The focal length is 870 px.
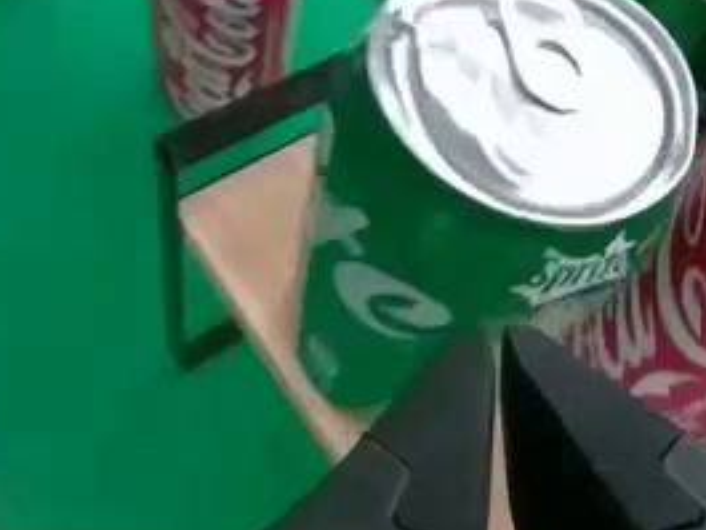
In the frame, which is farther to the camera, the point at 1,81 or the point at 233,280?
the point at 1,81

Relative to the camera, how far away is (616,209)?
0.441 feet

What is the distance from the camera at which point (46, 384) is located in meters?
0.375

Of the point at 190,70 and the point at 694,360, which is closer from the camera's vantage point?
the point at 694,360

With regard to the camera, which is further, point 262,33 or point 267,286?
point 262,33

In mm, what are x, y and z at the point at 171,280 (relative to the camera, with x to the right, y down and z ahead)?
(-61, 5, 303)

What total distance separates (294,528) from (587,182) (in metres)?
0.089

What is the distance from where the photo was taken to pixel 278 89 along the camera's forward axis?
0.236 meters

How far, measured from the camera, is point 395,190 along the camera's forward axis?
0.141 metres

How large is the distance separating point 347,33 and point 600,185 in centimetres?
35.3

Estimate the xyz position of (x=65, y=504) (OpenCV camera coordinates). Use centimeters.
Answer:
(-11.3, 9.4, 35.8)

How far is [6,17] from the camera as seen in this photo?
1.446 feet

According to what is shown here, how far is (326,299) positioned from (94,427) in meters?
0.218

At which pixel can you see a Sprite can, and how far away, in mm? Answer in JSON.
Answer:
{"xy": [488, 179], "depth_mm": 132}

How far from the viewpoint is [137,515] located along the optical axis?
360 mm

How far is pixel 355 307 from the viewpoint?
6.99 inches

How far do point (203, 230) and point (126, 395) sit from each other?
0.492ft

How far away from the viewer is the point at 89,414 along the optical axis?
373 mm
